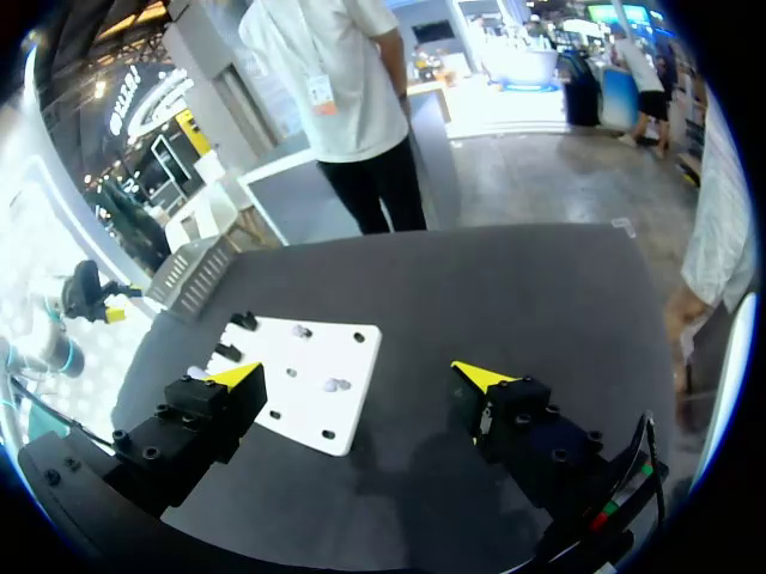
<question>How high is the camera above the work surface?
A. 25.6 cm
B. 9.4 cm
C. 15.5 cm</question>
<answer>A. 25.6 cm</answer>
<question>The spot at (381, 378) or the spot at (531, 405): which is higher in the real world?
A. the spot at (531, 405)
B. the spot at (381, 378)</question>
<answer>A. the spot at (531, 405)</answer>
